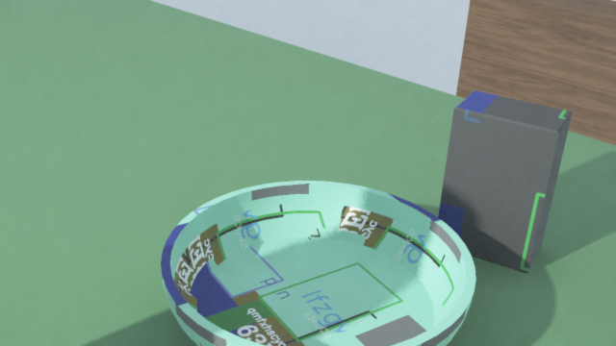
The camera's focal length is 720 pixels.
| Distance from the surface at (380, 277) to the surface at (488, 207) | 5.6cm |
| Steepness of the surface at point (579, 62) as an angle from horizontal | 90 degrees |
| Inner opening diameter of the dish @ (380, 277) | 10.7cm |
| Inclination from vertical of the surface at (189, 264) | 28 degrees |
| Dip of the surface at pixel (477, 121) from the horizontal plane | 90 degrees |
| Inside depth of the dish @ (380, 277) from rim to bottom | 2.1cm |
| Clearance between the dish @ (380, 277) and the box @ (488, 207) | 1.9cm |
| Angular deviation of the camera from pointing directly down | 63 degrees |
